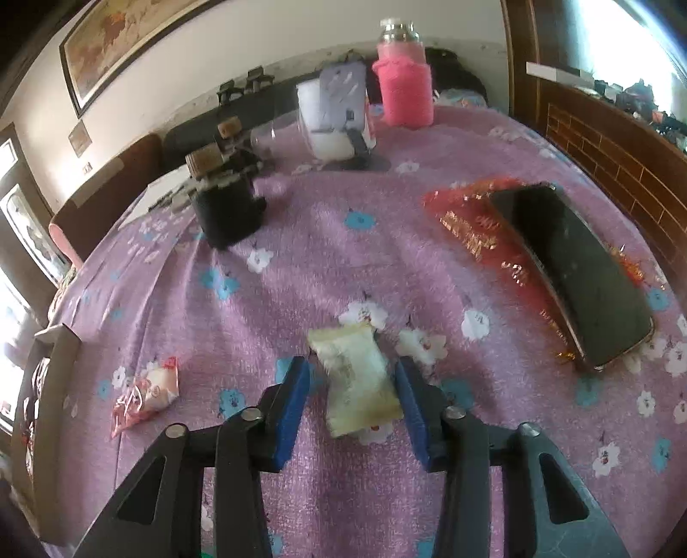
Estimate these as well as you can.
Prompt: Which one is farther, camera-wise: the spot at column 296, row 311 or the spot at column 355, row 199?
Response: The spot at column 355, row 199.

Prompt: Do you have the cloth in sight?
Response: Yes.

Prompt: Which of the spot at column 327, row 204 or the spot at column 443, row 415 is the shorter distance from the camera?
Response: The spot at column 443, row 415.

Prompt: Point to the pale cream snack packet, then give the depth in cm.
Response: column 356, row 381, 11.6 cm

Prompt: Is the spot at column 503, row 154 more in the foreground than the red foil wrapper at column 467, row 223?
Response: No.

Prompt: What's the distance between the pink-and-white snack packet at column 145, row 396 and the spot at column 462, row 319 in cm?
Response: About 20.6 cm.

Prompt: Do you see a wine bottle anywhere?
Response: No.

